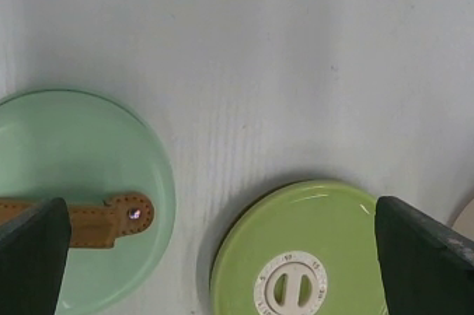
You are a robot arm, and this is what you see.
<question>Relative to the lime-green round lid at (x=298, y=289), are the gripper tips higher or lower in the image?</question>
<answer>Higher</answer>
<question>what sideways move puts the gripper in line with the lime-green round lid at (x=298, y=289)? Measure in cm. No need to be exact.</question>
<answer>4 cm right</answer>
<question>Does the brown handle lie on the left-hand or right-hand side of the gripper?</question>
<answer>Left</answer>
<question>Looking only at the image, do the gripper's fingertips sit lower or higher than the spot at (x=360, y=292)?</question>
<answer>Higher</answer>
